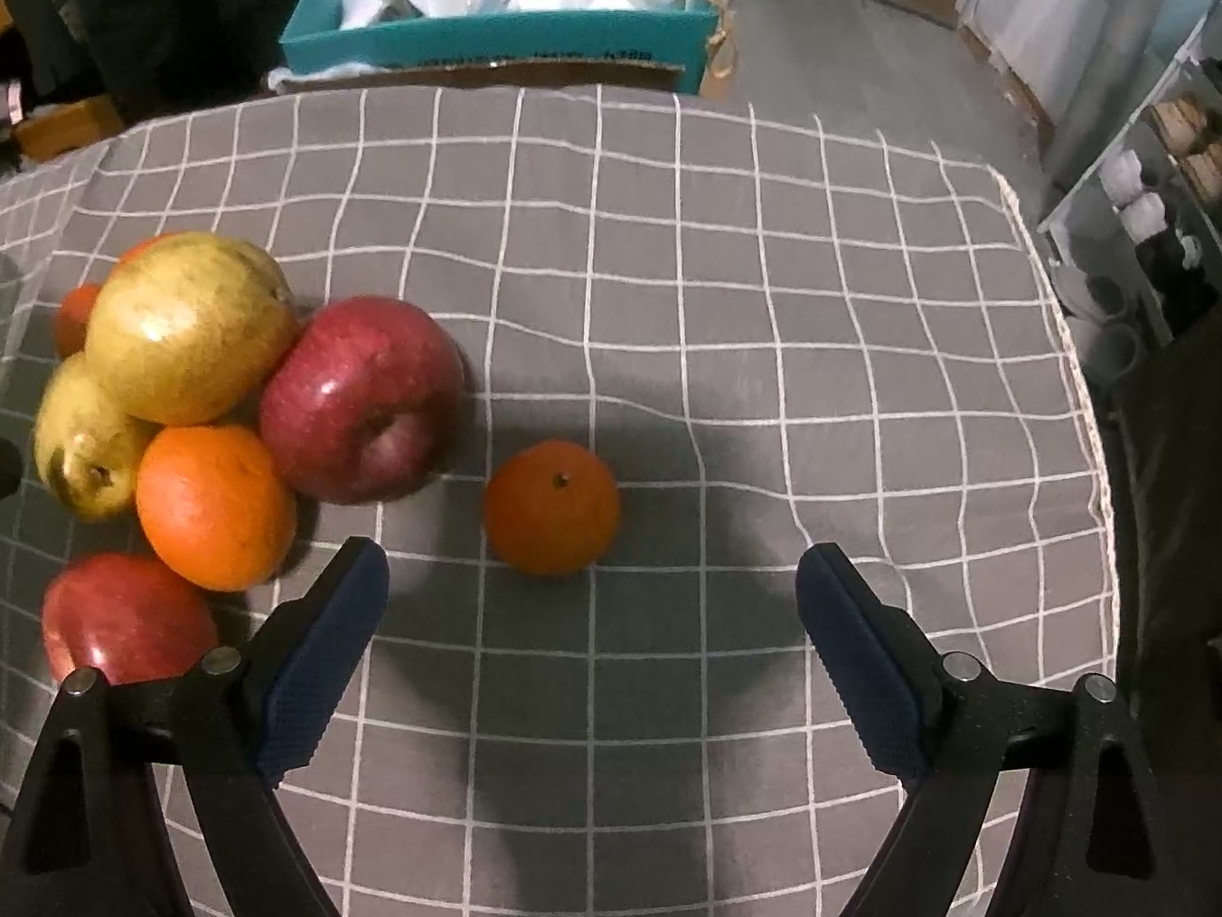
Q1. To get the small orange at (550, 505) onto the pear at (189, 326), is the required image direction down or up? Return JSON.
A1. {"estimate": "up"}

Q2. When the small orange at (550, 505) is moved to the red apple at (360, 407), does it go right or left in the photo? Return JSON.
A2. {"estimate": "left"}

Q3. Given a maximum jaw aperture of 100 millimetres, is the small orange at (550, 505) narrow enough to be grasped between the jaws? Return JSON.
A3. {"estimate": true}

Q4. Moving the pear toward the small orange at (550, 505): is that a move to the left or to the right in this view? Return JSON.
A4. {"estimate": "right"}

